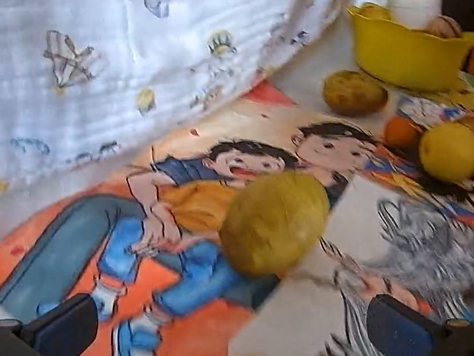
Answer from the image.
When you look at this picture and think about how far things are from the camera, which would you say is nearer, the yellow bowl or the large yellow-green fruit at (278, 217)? large yellow-green fruit
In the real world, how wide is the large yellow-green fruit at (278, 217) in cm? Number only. 4.9
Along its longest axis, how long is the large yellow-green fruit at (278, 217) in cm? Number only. 6.9
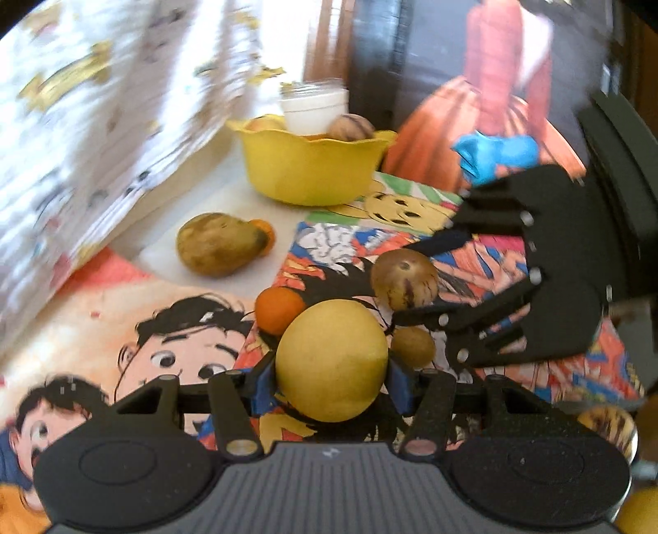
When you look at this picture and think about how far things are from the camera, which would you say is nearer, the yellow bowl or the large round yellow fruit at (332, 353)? large round yellow fruit
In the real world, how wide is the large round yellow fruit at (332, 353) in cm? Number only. 5.3
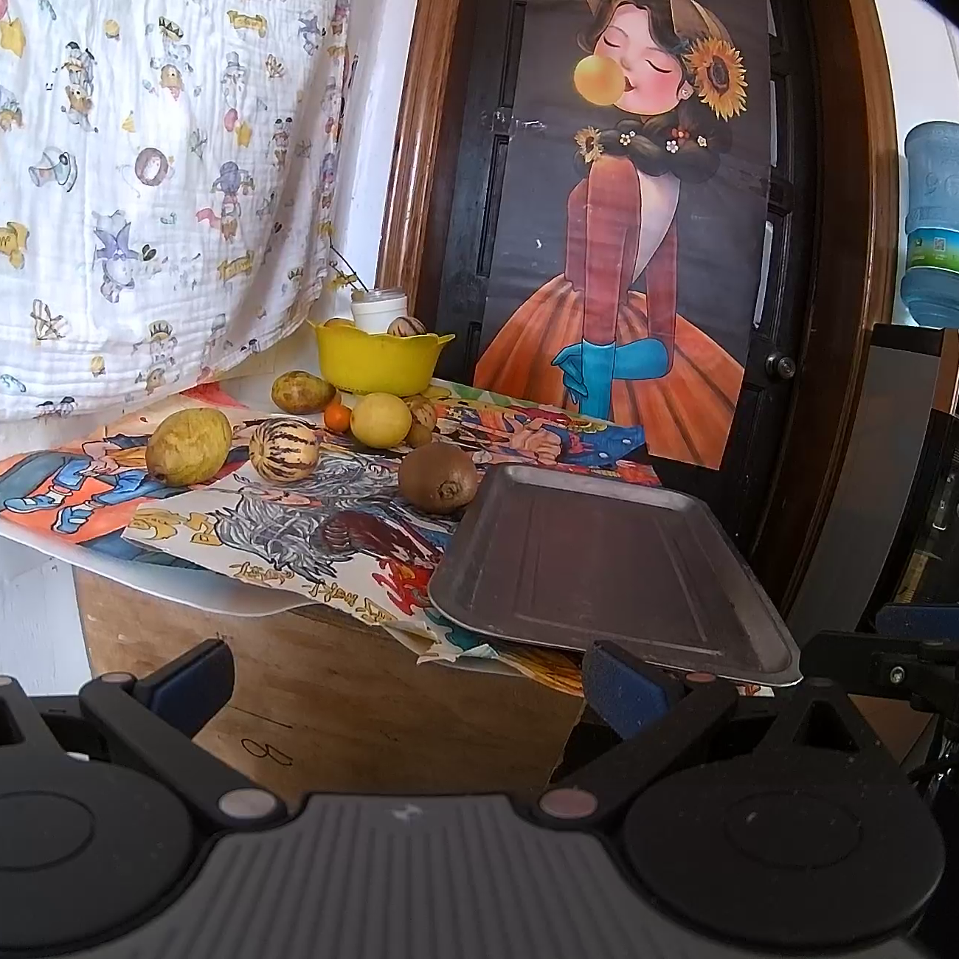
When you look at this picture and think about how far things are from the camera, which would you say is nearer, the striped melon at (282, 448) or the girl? striped melon
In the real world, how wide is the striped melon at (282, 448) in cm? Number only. 5.2
